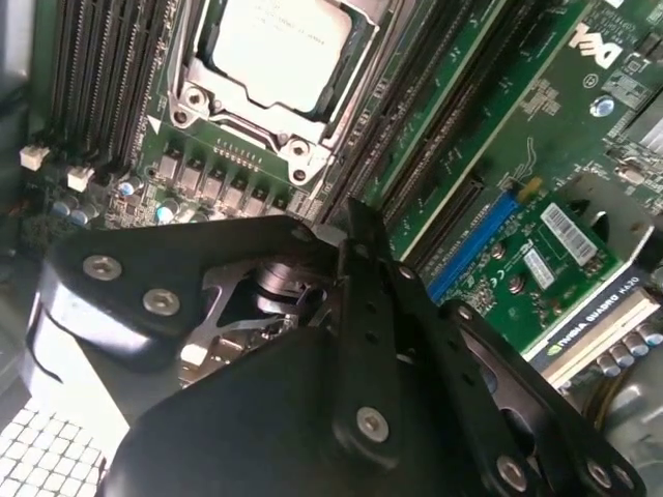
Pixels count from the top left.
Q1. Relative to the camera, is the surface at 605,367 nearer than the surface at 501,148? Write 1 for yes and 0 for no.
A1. 0

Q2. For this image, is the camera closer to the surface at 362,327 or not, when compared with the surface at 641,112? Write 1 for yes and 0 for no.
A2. 1

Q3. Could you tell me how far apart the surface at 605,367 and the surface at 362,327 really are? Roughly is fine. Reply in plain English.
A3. The distance is about 201 mm.

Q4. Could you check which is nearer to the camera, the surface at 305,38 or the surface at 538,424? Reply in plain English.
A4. The surface at 538,424 is closest.

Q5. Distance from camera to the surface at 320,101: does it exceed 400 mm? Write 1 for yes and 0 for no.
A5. 0

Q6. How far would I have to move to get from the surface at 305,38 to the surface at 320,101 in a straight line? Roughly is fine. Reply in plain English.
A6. 23 mm

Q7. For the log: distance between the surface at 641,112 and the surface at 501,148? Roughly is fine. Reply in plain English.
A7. It comes to 53 mm.

